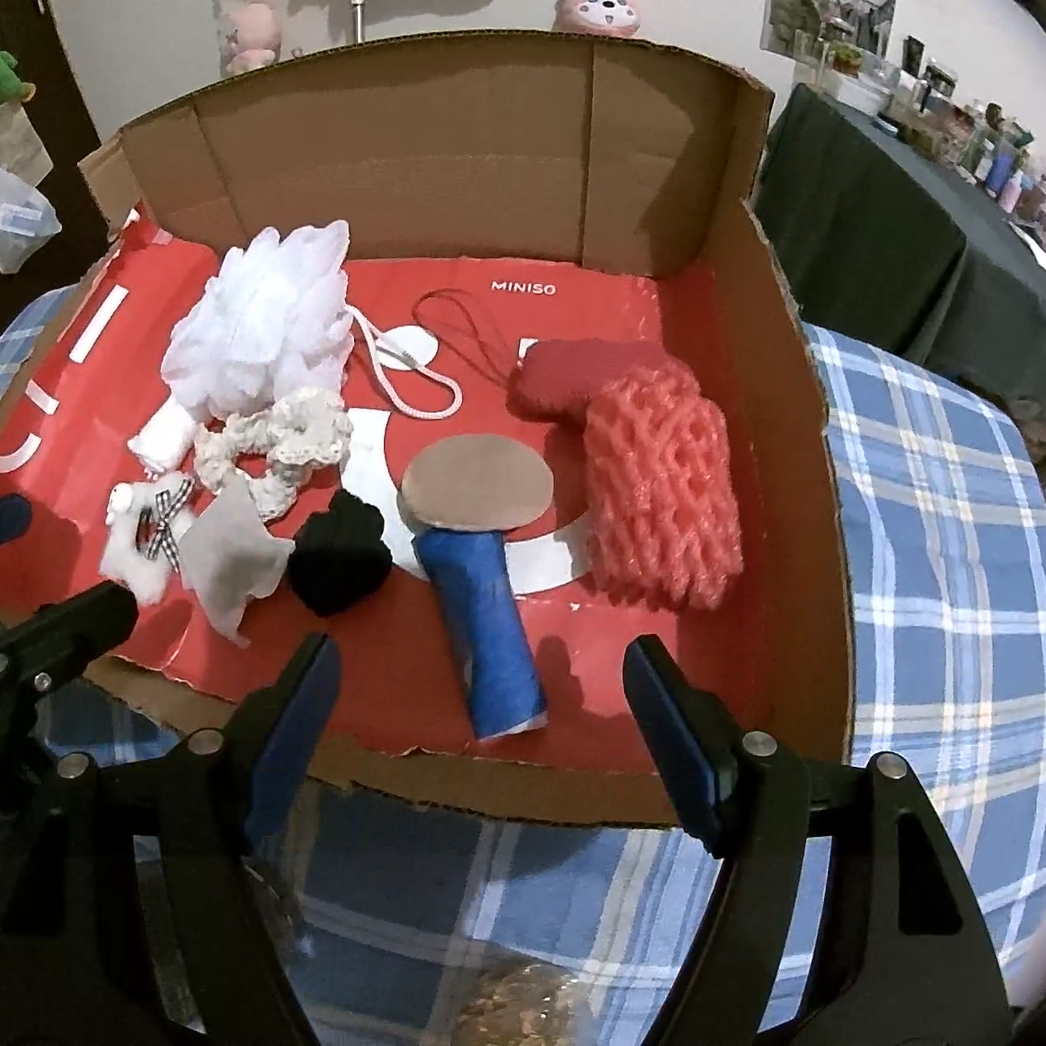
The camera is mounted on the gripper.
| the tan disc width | 2 inches |
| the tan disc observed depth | 7 inches |
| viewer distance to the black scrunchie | 6 inches |
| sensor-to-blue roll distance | 6 inches |
